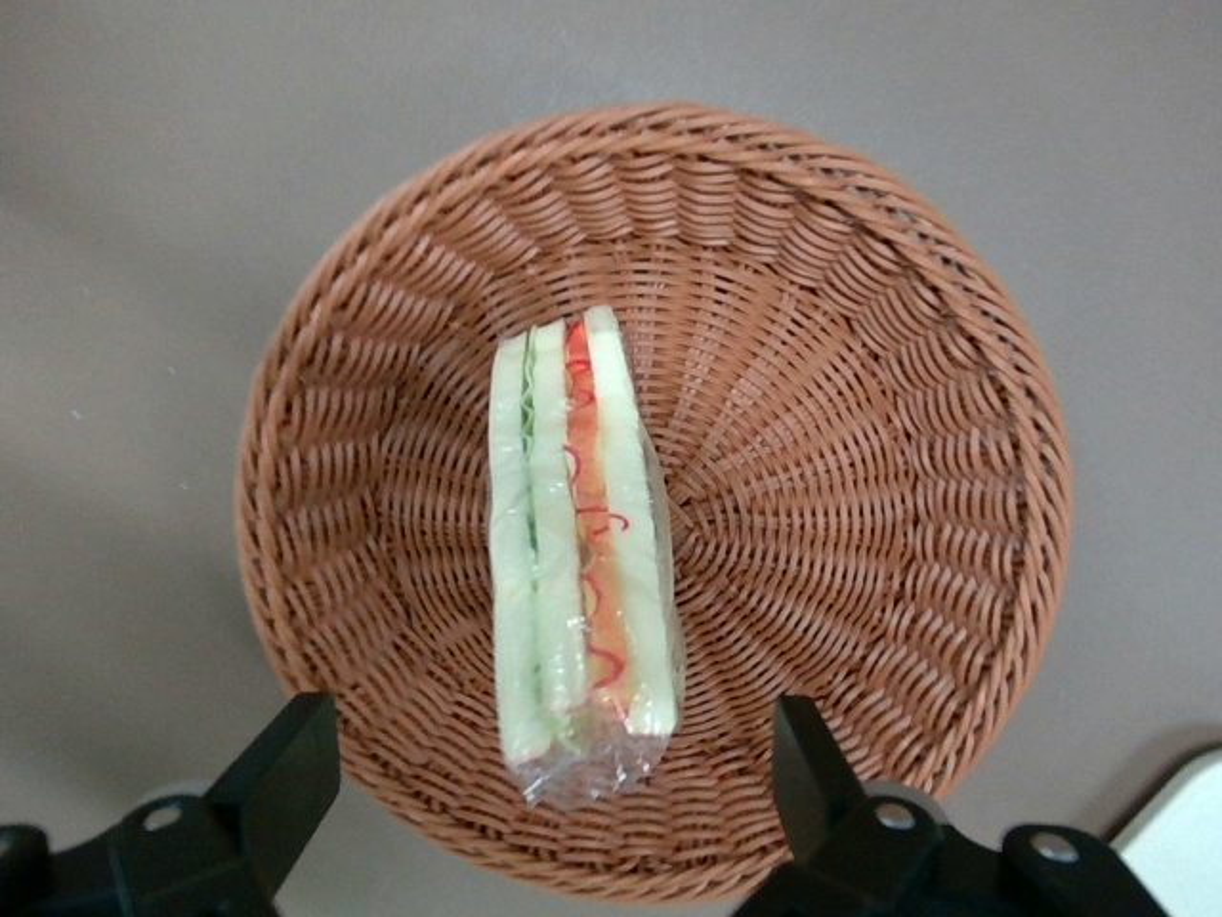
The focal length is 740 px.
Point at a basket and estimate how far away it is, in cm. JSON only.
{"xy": [879, 480], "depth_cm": 29.3}
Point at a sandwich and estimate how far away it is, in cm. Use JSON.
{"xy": [577, 554], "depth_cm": 21.3}
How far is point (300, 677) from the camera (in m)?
0.28
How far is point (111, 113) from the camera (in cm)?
28.9
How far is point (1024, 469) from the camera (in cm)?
24.7
